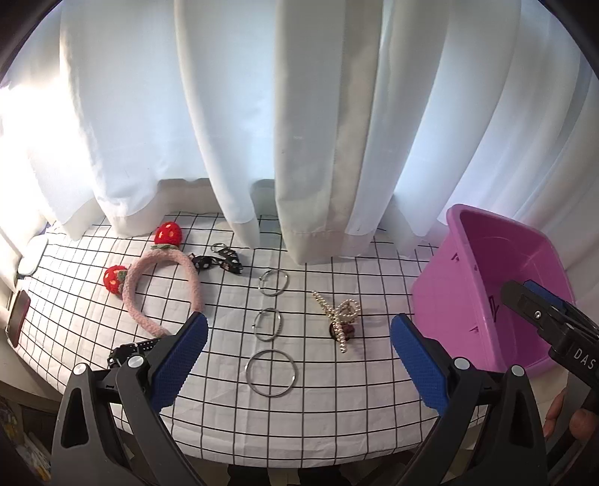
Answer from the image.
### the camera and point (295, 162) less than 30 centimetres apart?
Yes

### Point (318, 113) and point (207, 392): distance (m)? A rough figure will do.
The Euclidean distance from point (318, 113) to point (207, 392) measures 0.38 metres.

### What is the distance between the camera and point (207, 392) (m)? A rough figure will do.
Looking through the camera, point (207, 392) is about 0.26 metres away.

